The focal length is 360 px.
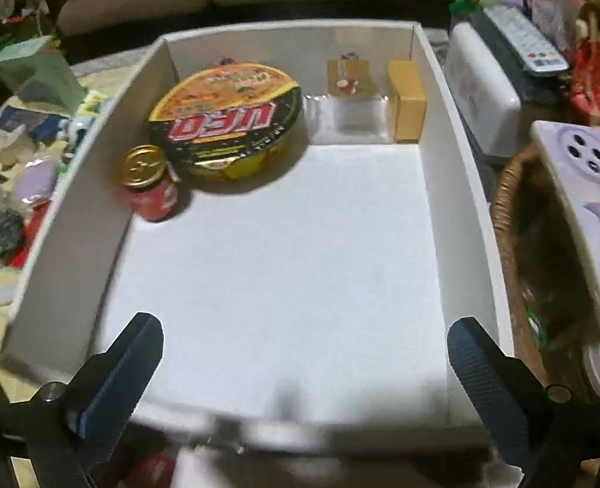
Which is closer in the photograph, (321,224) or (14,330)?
(14,330)

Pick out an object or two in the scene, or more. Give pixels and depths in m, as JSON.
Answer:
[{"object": "gold label", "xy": [341, 76], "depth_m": 0.344}, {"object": "gold lid", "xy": [148, 182], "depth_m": 0.299}, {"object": "wicker basket", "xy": [513, 188], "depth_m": 0.249}, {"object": "yellow block", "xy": [409, 100], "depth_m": 0.323}, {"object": "remote", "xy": [519, 39], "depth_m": 0.268}, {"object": "UFO noodle bowl", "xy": [227, 124], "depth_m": 0.340}]

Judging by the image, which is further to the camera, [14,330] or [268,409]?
[268,409]

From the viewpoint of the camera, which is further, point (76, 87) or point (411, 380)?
point (76, 87)

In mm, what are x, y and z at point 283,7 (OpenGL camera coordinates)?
(-51, 660, -862)

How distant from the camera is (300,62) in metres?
0.39

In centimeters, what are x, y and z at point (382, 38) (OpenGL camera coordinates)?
(9.2, 22.6, -34.8)

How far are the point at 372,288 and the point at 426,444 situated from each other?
16.2cm

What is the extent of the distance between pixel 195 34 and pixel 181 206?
0.21m

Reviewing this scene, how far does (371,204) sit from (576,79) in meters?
0.23

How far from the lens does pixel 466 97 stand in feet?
1.14

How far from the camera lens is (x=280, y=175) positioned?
1.200 ft

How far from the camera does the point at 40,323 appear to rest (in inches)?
8.34

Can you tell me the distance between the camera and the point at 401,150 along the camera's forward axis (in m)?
0.37

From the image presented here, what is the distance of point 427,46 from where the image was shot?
1.018 ft

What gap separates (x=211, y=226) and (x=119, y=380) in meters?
0.27

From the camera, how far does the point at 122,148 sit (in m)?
0.32

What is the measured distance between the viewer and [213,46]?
37.4cm
